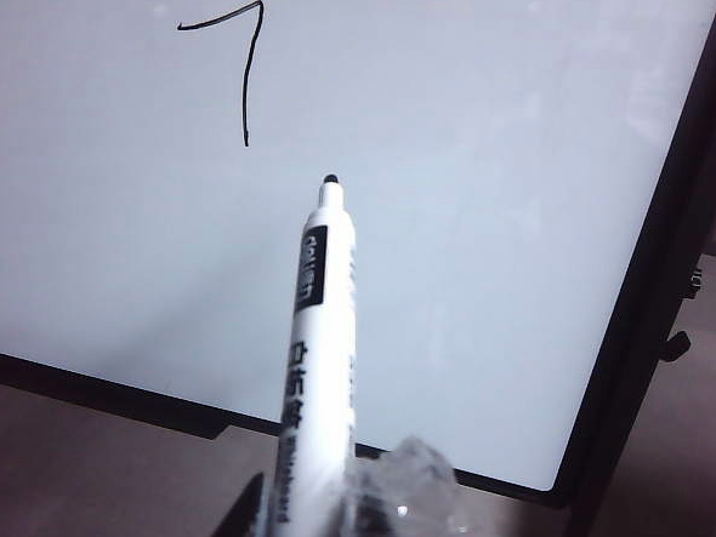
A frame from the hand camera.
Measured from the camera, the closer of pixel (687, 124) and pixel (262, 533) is pixel (262, 533).
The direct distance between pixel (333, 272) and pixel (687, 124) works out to 32.1 cm.
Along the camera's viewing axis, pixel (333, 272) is 12.6 cm out.
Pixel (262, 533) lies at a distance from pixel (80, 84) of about 44.7 cm.
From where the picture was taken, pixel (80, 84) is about 43.7 cm away.
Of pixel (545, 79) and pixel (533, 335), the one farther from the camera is pixel (533, 335).
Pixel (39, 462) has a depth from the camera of 116.9 cm.
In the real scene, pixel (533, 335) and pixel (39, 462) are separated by 114.8 cm, point to point.
